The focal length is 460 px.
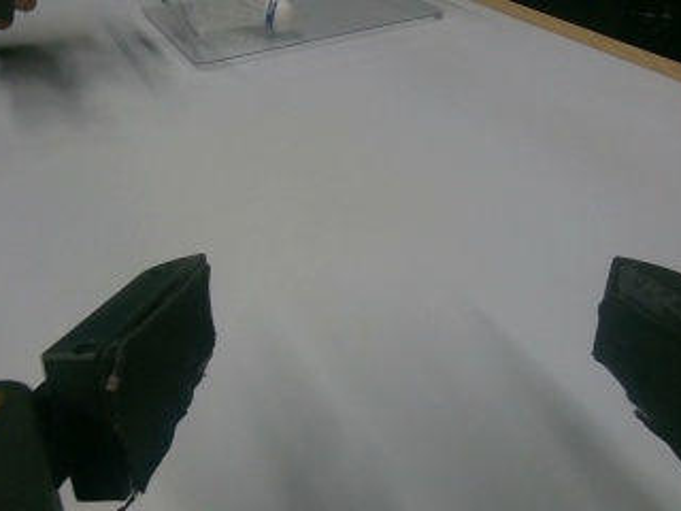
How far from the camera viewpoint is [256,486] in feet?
0.470

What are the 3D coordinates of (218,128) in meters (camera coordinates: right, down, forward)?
(-0.077, -0.080, 0.295)

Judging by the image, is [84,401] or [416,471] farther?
[416,471]

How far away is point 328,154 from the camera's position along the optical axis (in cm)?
27.5

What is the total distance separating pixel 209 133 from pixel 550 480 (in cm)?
25.6

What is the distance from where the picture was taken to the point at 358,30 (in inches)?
16.37

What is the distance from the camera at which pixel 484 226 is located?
229mm

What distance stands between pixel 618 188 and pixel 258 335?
21.1cm

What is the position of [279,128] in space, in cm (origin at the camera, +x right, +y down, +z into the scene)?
(-3.8, -8.0, 29.4)

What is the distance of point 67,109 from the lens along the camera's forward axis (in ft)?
1.025

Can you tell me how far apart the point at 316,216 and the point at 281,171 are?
0.044 meters

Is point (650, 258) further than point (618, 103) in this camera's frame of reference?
No

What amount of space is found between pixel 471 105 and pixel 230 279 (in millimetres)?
214

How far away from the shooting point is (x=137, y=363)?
0.216 feet

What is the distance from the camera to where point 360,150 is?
0.278 m

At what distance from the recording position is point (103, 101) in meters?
0.320

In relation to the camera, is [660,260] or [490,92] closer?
[660,260]
